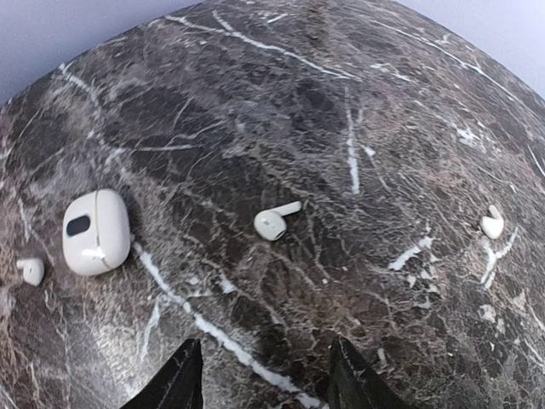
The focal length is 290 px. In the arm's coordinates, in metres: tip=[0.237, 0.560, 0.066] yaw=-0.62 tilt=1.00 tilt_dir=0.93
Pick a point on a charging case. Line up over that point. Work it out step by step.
Charging case: at (95, 223)
Going straight down, the gripper lands at: (262, 357)
Error right in the image ≈ -0.097 m
Error up in the image ≈ 0.065 m
Image right, in the arm's axes = (cos(yaw), sin(yaw)) = (cos(-0.62), sin(-0.62)) = (0.814, -0.581)
Image up, in the arm's axes = (-sin(yaw), cos(yaw)) = (0.581, 0.814)
Move = error right × image right + error up × image up = -0.097 × (0.814, -0.581) + 0.065 × (0.581, 0.814) = (-0.041, 0.109) m
Target = tip + move = (0.237, 0.560) + (-0.041, 0.109) = (0.196, 0.669) m
Length of the move = √((-0.041)² + 0.109²) = 0.116 m
Lined up to begin with (within 0.02 m)? 0.116 ≥ 0.02, so no
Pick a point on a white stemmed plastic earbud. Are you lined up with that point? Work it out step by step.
White stemmed plastic earbud: at (269, 225)
Going straight down, the gripper lands at: (262, 357)
Error right in the image ≈ 0.004 m
Error up in the image ≈ 0.070 m
Image right, in the arm's axes = (cos(yaw), sin(yaw)) = (cos(-0.62), sin(-0.62)) = (0.814, -0.581)
Image up, in the arm's axes = (-sin(yaw), cos(yaw)) = (0.581, 0.814)
Move = error right × image right + error up × image up = 0.004 × (0.814, -0.581) + 0.070 × (0.581, 0.814) = (0.044, 0.055) m
Target = tip + move = (0.237, 0.560) + (0.044, 0.055) = (0.281, 0.615) m
Length of the move = √(0.044² + 0.055²) = 0.070 m
Lined up (within 0.02 m)? 0.070 ≥ 0.02, so no
